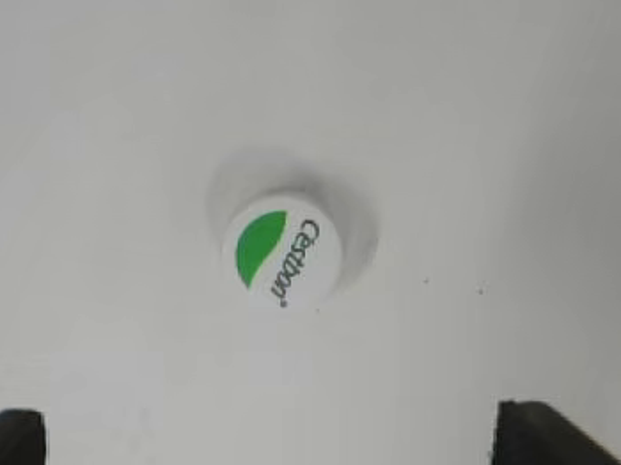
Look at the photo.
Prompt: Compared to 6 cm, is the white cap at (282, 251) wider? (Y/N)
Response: N

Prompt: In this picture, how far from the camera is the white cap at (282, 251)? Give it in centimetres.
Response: I'd say 20.8 cm.

